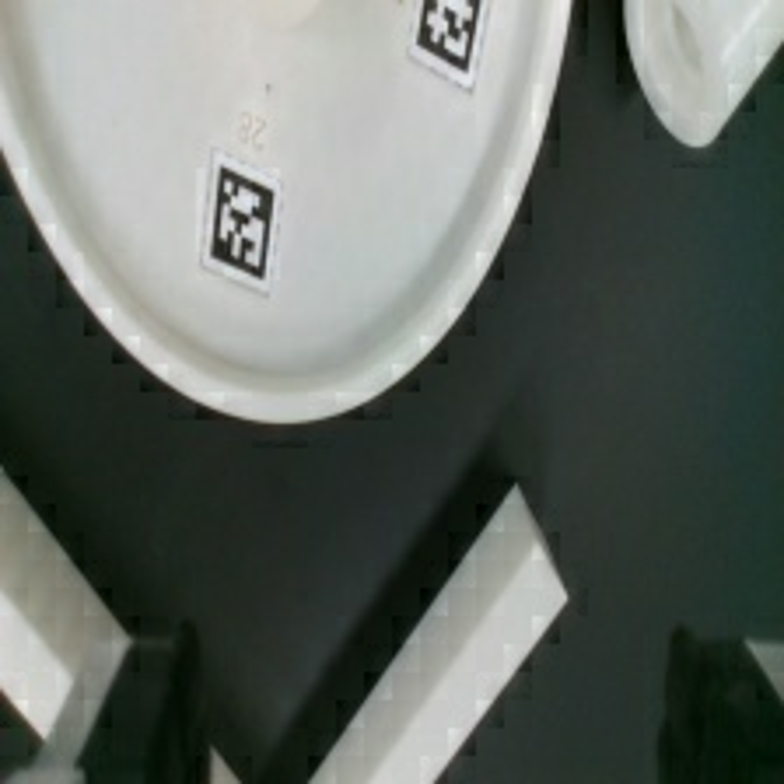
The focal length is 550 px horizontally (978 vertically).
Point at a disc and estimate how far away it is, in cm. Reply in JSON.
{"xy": [274, 208], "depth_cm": 20.9}
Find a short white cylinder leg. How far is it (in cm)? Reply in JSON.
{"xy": [708, 78], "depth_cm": 17.6}
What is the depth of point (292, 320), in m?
0.217
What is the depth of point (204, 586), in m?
0.240
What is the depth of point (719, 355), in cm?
24.1
